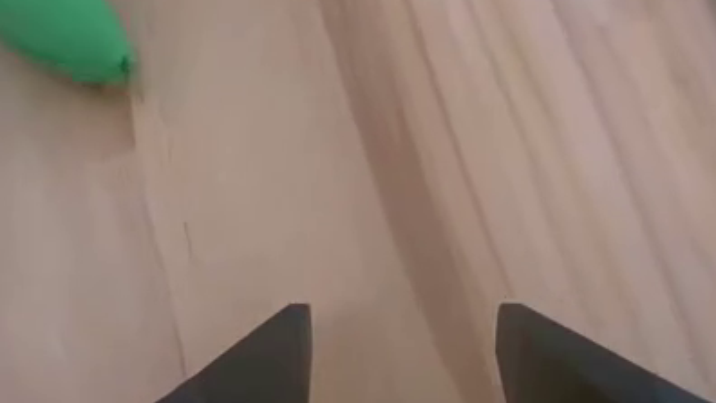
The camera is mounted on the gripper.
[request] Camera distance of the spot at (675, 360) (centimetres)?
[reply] Approximately 31.2 cm.
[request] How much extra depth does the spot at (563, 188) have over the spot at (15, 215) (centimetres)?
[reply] The spot at (563, 188) is 6.0 cm farther back.
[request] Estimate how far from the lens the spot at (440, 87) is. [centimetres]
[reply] Looks like 33.0 cm.
